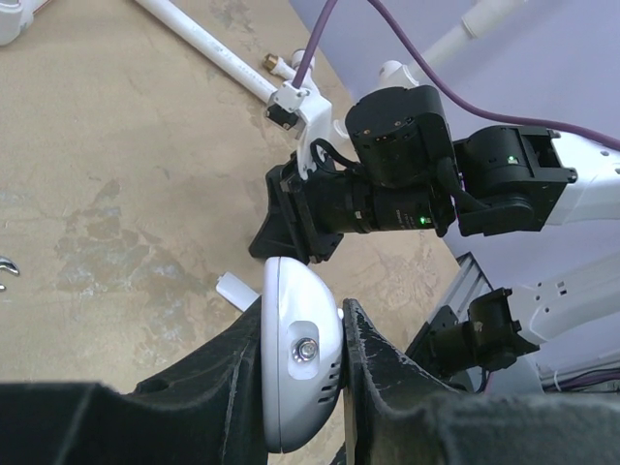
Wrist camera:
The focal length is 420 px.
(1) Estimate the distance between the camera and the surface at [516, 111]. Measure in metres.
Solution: The surface at [516, 111] sits about 0.707 m away.
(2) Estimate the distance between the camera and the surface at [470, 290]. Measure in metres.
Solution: The surface at [470, 290] sits about 0.776 m away.
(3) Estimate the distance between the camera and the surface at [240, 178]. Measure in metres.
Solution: The surface at [240, 178] sits about 0.503 m away.
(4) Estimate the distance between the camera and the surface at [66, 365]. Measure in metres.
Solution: The surface at [66, 365] sits about 0.302 m away.
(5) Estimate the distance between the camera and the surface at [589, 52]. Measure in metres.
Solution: The surface at [589, 52] sits about 0.634 m away.
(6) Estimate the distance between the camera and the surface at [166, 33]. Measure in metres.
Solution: The surface at [166, 33] sits about 0.531 m away.
